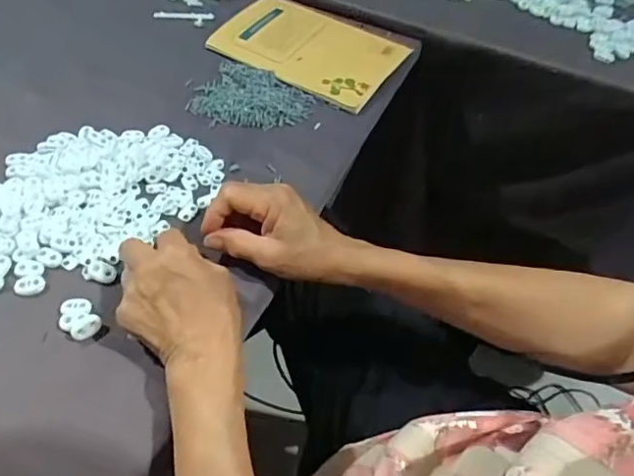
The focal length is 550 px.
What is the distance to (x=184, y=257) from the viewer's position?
373 millimetres

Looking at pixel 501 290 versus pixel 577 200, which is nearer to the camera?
pixel 501 290

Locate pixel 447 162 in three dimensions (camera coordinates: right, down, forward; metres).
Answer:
(0.170, -0.101, 0.739)

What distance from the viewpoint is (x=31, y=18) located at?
0.69m

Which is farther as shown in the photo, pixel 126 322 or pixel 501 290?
pixel 501 290

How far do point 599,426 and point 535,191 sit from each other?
56.6cm

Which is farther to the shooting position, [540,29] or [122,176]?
[540,29]

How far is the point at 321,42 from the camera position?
0.64 metres

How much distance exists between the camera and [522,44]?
0.70m

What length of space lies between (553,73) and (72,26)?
60.1 centimetres

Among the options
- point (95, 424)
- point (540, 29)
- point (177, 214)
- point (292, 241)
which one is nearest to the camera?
point (95, 424)

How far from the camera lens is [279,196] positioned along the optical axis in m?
0.42

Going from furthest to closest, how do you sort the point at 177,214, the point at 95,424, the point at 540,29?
the point at 540,29
the point at 177,214
the point at 95,424

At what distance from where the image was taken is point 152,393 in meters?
0.37

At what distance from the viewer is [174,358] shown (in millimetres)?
348

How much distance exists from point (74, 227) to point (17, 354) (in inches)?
4.42

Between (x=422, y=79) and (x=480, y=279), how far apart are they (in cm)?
29.5

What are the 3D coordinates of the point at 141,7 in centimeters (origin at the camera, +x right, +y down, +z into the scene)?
(-23.7, -31.2, 70.7)

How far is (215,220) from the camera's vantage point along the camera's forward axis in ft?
1.42

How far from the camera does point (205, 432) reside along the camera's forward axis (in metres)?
0.32

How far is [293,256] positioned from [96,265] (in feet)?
0.52

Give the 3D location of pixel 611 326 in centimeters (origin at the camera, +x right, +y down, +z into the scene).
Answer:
(20.4, 6.1, 40.8)

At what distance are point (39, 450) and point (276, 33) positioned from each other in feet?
1.65
